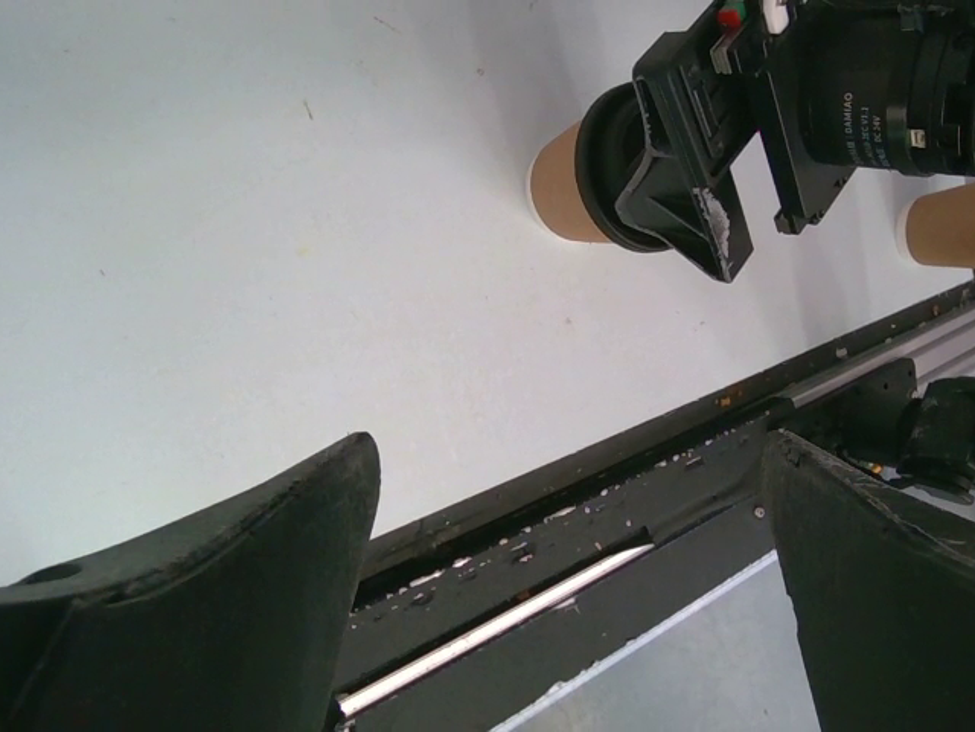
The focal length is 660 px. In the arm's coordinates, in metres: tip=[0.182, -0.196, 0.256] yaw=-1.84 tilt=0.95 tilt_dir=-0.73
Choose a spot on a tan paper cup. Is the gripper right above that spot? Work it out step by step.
Tan paper cup: pixel (561, 214)
Going straight down, the gripper lands at: (333, 376)
Error right in the image: about 0.127 m
Error up in the image: about 0.094 m
Image right, in the arm's axes = (cos(yaw), sin(yaw)) = (cos(-1.84), sin(-1.84)) = (-0.266, -0.964)
Image up, in the arm's axes = (-sin(yaw), cos(yaw)) = (0.964, -0.266)
Move = error right * image right + error up * image up = 0.127 * (-0.266, -0.964) + 0.094 * (0.964, -0.266) = (0.057, -0.147) m
Target = tip + move = (0.182, -0.196) + (0.057, -0.147) = (0.239, -0.343) m
Distance to move = sqrt(0.057^2 + (-0.147)^2) = 0.158 m
Lined up (within 0.02 m)? 0.158 >= 0.02, so no
